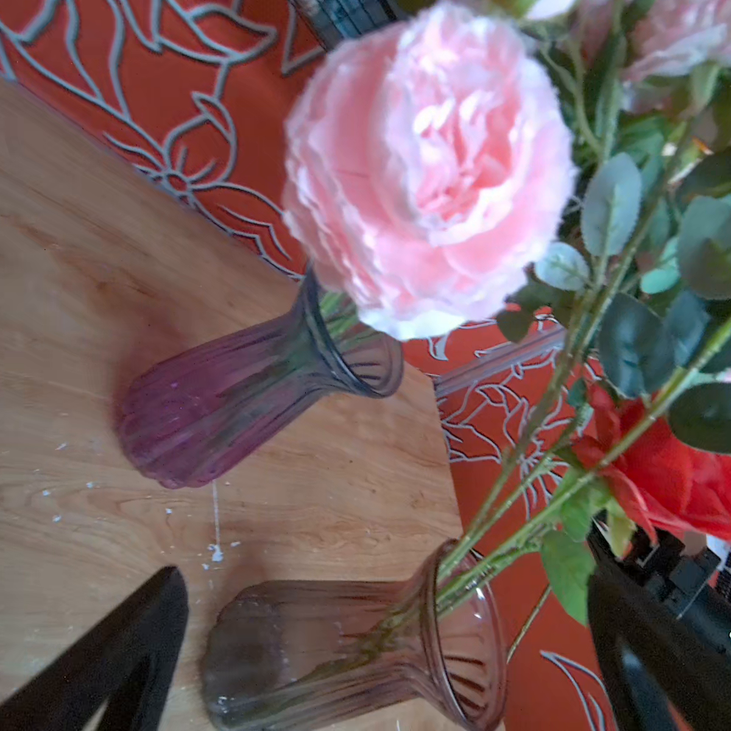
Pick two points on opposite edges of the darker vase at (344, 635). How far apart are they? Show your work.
Real size: about 22.4 cm
Edge pixels: (209, 635), (501, 635)
Size in the image = 501 - 209 = 292 px
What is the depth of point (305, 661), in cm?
27.6
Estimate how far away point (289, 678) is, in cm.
27.8
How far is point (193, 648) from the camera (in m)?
0.318
